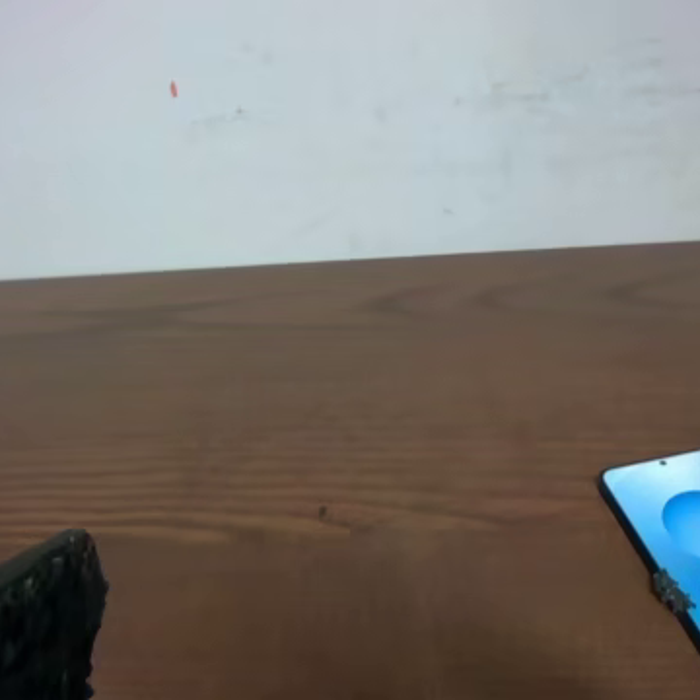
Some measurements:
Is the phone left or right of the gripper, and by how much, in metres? right by 0.130 m
